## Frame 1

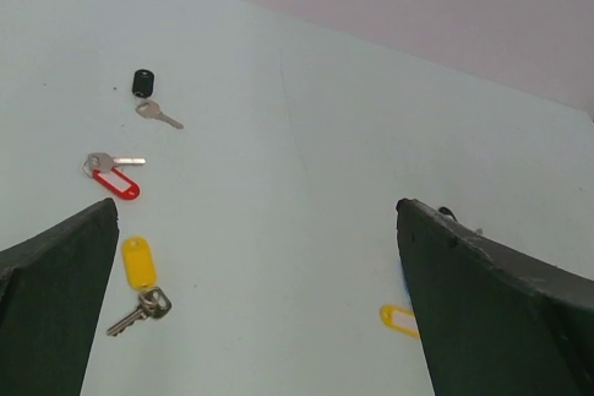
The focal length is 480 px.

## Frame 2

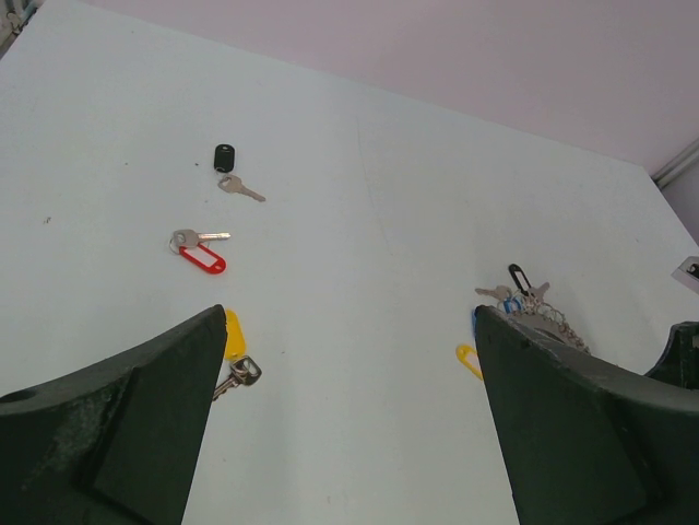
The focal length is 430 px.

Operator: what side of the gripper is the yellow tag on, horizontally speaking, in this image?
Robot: left
